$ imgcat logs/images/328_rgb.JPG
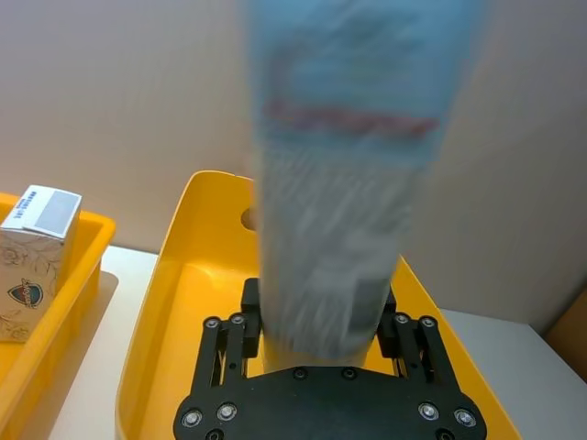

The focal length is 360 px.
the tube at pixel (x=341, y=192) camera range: 0.118 m
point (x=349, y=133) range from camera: 0.108 m
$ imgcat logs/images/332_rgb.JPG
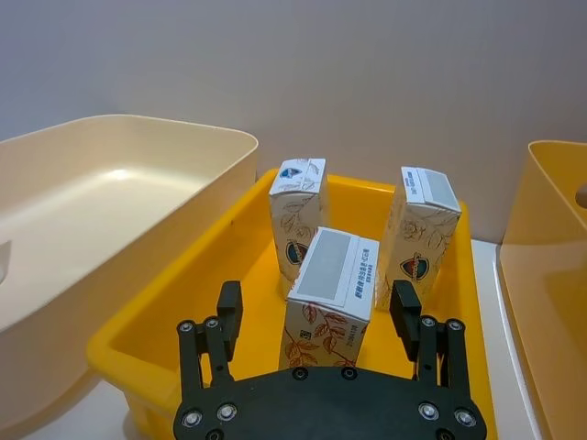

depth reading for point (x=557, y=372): 0.207 m
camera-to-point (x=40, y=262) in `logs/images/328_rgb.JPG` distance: 0.231 m
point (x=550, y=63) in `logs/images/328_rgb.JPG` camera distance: 0.369 m
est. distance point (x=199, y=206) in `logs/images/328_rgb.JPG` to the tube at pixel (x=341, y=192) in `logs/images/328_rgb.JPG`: 0.282 m
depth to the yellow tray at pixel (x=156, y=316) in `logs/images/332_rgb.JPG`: 0.202 m
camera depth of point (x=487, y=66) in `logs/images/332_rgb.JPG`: 0.311 m
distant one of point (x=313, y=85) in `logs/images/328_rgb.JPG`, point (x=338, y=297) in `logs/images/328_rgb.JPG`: point (x=338, y=297) in `logs/images/328_rgb.JPG`
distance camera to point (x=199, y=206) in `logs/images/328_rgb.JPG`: 0.376 m
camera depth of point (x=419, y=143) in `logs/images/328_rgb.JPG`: 0.111 m
